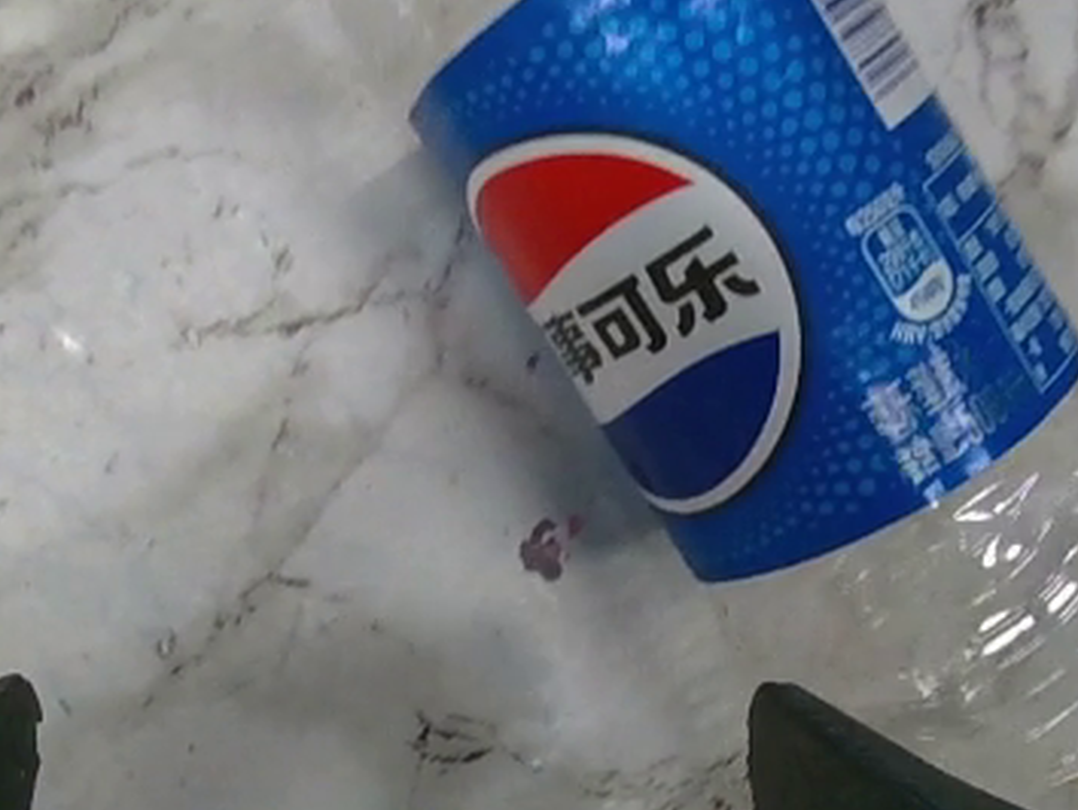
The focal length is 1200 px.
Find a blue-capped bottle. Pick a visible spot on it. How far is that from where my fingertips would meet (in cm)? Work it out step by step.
Where the fingertips would meet: at (391, 711), depth ≈ 14.9 cm
Blue-capped bottle: at (744, 223), depth ≈ 13.8 cm
Forward = object depth - fingertip depth = 13.8 - 14.9 = -1.1 cm
Right of the fingertips ≈ 4.1 cm
Down from the fingertips ≈ -5.8 cm
Straight-line distance = √(forward² + right² + down²) = √((-1.1)² + 4.1² + (-5.8)²) = 7.2 cm
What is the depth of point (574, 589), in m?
0.193
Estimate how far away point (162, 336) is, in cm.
17.6
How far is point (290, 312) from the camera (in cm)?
18.0
